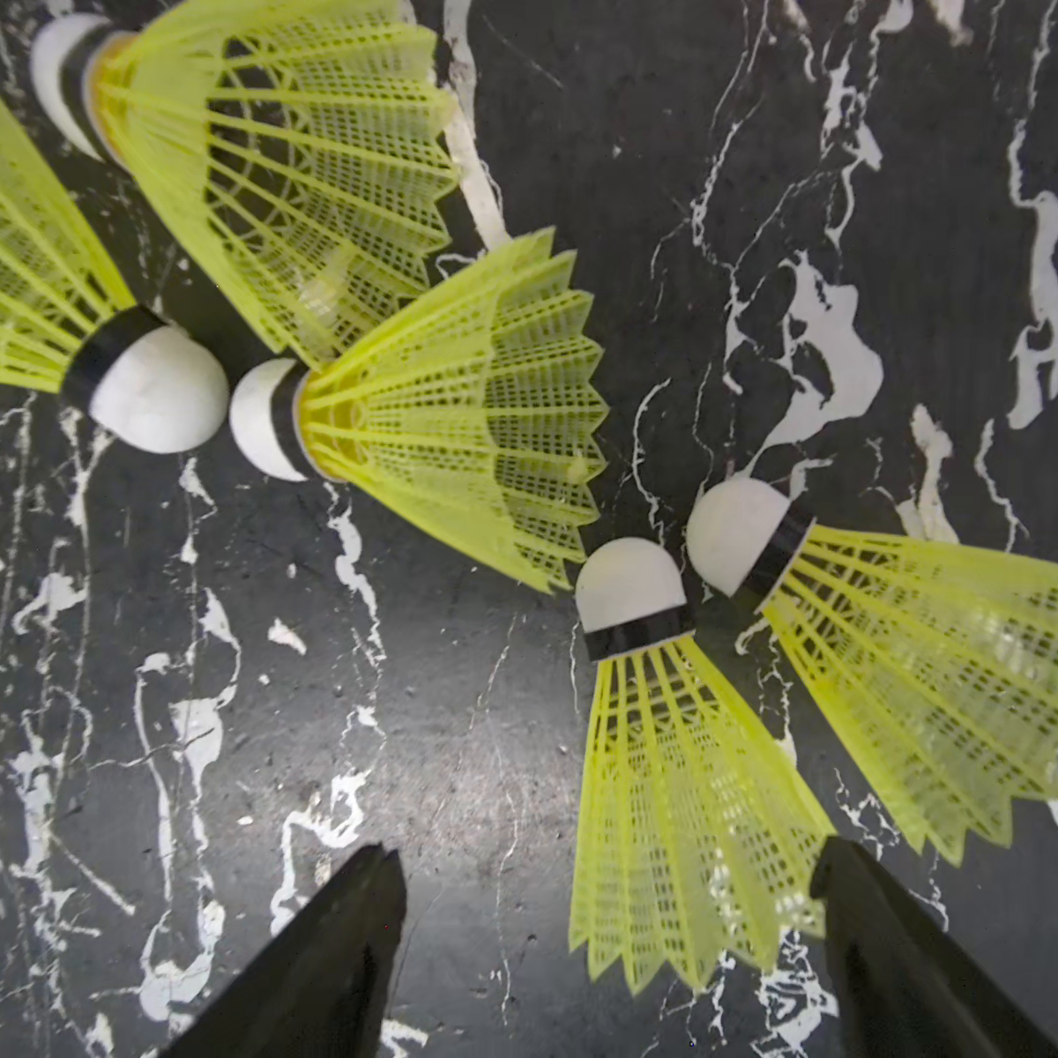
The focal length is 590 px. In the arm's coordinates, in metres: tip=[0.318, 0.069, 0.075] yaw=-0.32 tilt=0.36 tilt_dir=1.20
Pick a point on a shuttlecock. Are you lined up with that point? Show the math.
Shuttlecock: at (704, 828)
Spot straight below the gripper: (613, 764)
Offset right in the image ≈ 0.018 m
Offset up in the image ≈ -0.004 m
Image right, in the arm's axes = (cos(yaw), sin(yaw)) = (cos(-0.32), sin(-0.32)) = (0.949, -0.315)
Image up, in the arm's axes = (-sin(yaw), cos(yaw)) = (0.315, 0.949)
Move = offset right × image right + offset up × image up = 0.018 × (0.949, -0.315) + (-0.004) × (0.315, 0.949) = (0.016, -0.009) m
New position = tip + move = (0.318, 0.069) + (0.016, -0.009) = (0.334, 0.060) m
Length of the move = √(0.016² + (-0.009)²) = 0.018 m
Lined up (within 0.02 m)? 0.018 < 0.02, so yes
